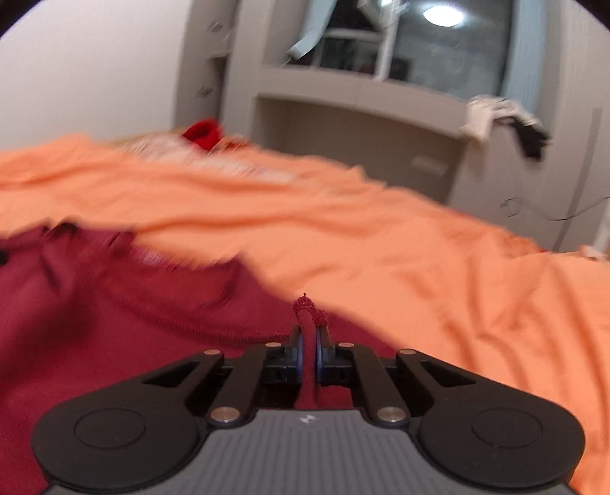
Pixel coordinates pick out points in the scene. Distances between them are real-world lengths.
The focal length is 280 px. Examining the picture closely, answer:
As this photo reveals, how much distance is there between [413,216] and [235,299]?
0.35 metres

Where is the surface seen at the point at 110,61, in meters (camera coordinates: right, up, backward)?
(-1.182, 1.219, -1.036)

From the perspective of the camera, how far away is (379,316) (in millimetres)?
246

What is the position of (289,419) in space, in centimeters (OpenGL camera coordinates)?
(-0.4, -3.4, -5.6)

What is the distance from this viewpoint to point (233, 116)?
1.73 meters

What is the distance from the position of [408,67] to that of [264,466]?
2518mm

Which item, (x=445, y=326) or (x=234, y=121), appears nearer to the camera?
(x=445, y=326)

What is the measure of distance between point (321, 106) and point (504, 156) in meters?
1.38

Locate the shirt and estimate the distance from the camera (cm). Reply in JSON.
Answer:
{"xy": [114, 312], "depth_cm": 15.4}

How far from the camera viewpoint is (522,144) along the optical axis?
1.06 metres

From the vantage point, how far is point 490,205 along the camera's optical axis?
127.9 cm

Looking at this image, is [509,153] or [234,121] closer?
[509,153]

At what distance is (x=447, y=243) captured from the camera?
39.9cm

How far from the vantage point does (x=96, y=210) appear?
355 mm

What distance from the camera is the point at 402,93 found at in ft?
4.16

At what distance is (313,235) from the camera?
1.209 feet

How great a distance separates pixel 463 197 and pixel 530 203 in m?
0.41

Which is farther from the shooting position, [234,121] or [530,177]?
[234,121]
